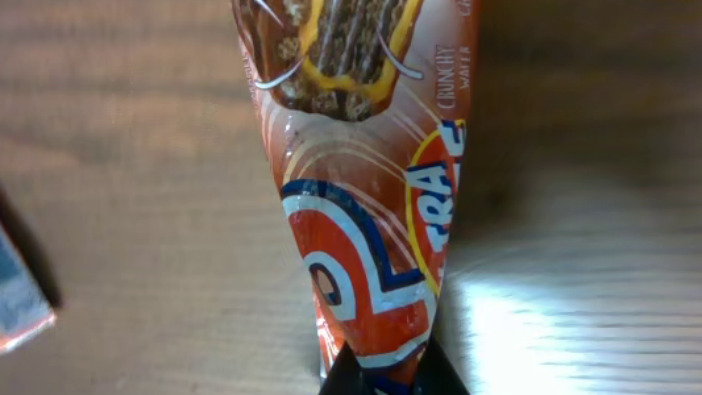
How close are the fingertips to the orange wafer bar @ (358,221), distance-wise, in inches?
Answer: ~1.6 in
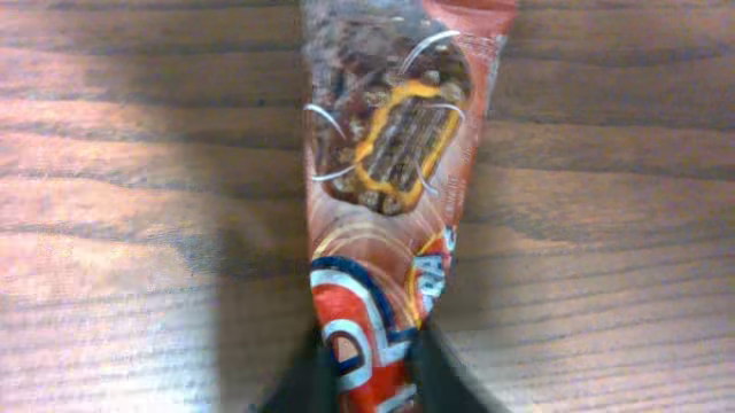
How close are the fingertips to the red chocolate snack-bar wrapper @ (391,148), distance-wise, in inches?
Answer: ~2.0 in
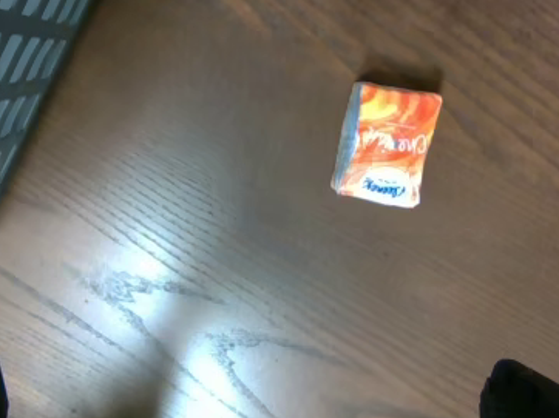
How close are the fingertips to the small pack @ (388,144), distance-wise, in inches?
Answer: ~10.0 in
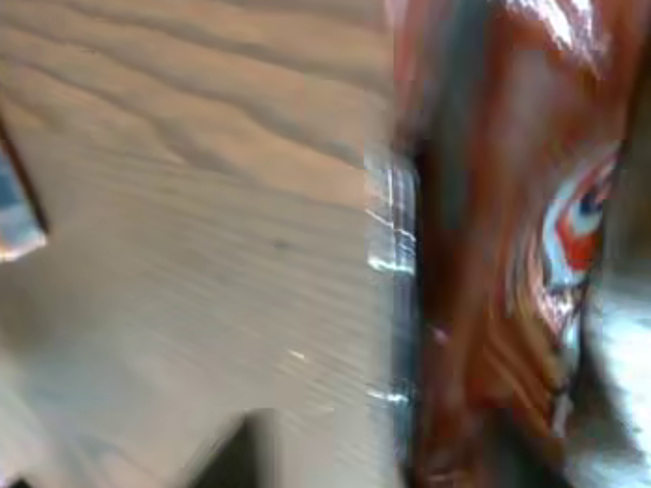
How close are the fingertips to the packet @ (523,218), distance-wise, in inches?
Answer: ~1.8 in
